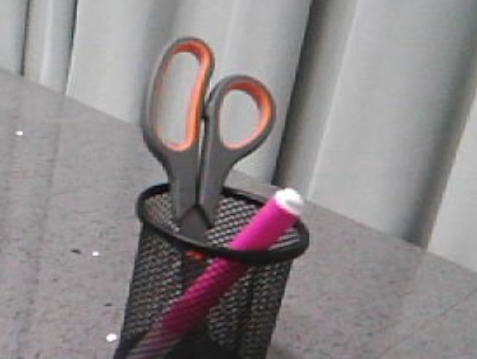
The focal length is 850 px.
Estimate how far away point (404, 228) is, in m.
0.736
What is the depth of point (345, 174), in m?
0.749
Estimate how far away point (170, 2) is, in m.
0.842
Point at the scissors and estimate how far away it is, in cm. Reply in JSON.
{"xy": [198, 163], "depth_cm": 45.5}
